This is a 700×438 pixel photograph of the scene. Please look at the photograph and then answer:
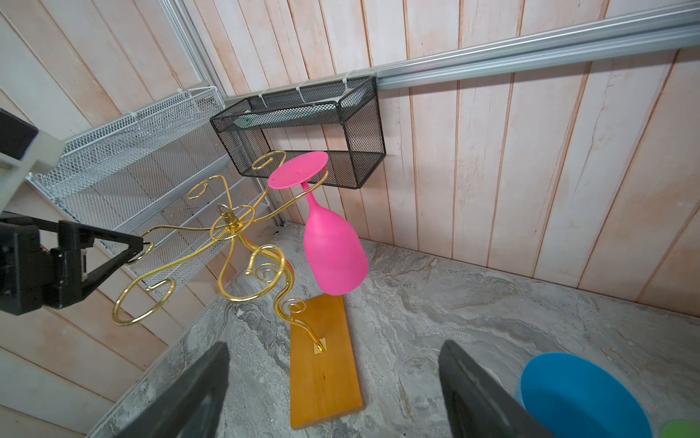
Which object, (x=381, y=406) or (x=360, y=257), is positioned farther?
(x=381, y=406)

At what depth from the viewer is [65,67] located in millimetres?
443

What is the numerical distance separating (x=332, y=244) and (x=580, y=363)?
0.263 metres

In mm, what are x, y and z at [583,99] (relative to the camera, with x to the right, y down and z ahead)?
(322, -139, 313)

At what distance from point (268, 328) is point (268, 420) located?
163mm

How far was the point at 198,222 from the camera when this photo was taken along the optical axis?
0.642m

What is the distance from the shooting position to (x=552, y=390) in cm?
25.6

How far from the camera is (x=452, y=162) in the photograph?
17.65 inches

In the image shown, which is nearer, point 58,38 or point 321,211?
point 321,211

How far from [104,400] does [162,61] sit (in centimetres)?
73.9

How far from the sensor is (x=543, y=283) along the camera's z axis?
0.452m

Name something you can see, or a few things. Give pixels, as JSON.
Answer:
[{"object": "pink wine glass", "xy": [333, 254]}, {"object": "blue glass", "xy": [580, 394]}, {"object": "wine glass rack", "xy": [229, 223]}]

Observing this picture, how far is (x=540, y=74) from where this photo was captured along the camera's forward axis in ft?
1.054

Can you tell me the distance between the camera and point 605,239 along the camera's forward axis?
1.265 feet

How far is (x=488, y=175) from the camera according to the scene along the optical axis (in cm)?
42.6

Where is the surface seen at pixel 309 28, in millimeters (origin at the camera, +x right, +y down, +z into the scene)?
(-42, -319, 446)

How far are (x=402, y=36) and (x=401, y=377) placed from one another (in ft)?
1.684

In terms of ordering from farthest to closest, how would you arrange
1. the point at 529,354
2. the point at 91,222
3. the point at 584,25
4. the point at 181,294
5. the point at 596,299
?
the point at 181,294 > the point at 91,222 > the point at 596,299 > the point at 529,354 > the point at 584,25
